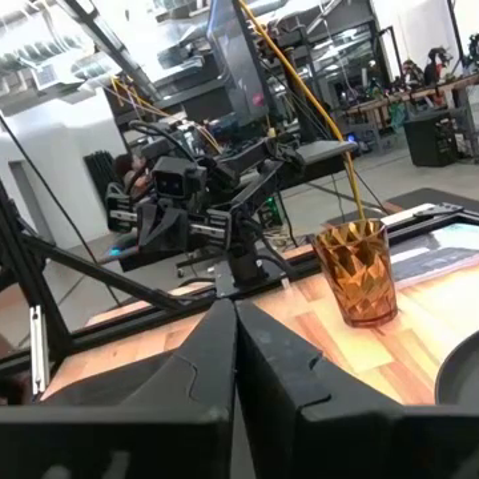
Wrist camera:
Prompt: If the gripper was sweeping rightward in the camera view to line up with the cup and stopped now, which describes its error, stopped short or overshot?
(a) overshot
(b) stopped short
Response: b

Prompt: To move the cup farther from the frame's centre, would a left or right pan of the camera help?
(a) right
(b) left
Response: b

